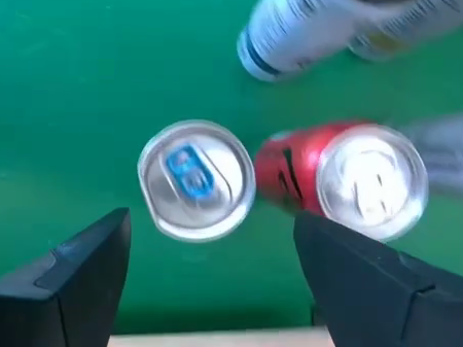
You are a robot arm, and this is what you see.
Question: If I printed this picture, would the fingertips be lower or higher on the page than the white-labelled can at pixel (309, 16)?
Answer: lower

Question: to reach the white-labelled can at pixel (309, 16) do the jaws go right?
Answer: yes

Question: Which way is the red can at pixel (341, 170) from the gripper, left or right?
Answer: right

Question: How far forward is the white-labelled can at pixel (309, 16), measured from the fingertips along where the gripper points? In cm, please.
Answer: 6.9 cm

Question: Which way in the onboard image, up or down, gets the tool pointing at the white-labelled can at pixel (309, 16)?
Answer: up

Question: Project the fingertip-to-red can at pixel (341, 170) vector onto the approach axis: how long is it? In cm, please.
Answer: 5.3 cm

